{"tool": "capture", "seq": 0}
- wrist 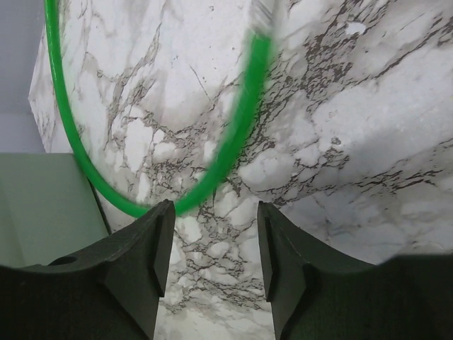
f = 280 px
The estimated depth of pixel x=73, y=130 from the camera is 34.5 cm.
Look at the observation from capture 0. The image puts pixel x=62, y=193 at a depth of 31.0 cm.
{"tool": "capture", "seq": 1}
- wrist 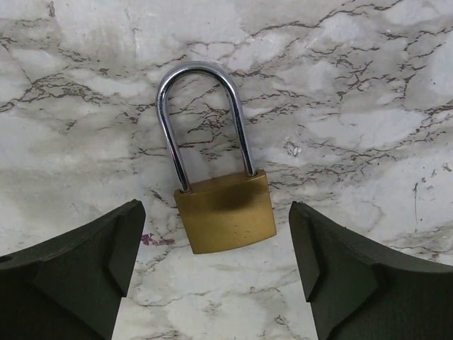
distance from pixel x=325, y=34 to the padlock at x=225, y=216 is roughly 11.9 cm
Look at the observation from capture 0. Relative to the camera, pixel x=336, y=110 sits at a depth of 13.3 cm.
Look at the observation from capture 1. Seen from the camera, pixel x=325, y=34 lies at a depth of 15.1 cm.
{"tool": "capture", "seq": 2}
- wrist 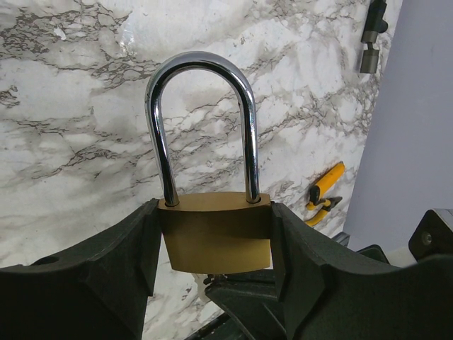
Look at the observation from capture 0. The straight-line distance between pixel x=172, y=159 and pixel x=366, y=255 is 15.5 cm.
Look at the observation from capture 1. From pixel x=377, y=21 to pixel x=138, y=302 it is 24.4 cm.
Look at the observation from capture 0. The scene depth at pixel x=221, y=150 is 18.6 cm.
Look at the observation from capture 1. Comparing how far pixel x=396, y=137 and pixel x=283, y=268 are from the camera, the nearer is pixel x=396, y=137.
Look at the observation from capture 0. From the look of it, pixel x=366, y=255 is 13.3 cm from the camera.
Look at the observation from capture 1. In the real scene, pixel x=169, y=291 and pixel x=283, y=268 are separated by 8.9 cm, point to point.
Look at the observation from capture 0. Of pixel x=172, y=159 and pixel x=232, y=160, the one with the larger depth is pixel x=172, y=159.
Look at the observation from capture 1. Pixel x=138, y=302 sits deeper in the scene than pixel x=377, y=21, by 5.9 cm.
